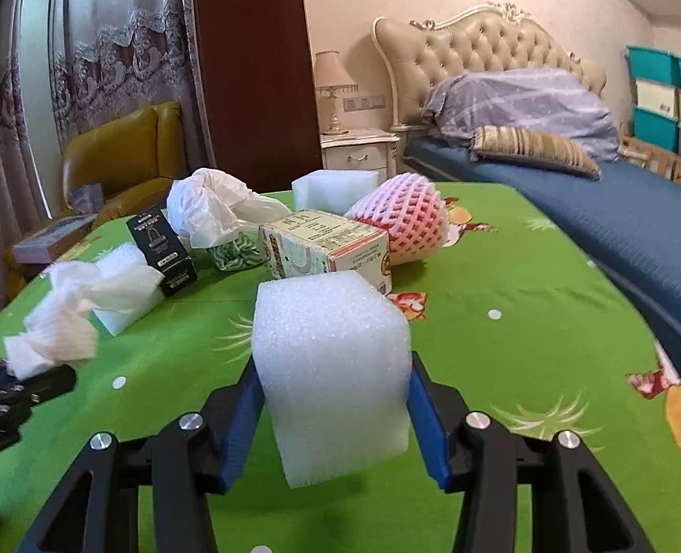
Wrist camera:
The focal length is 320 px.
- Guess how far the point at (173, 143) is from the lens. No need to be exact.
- About 139 centimetres
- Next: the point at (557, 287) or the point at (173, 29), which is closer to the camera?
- The point at (557, 287)
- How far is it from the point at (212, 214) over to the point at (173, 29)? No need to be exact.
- About 182 centimetres
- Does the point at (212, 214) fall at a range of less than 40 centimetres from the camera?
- Yes
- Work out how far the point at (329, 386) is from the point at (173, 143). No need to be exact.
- About 171 centimetres
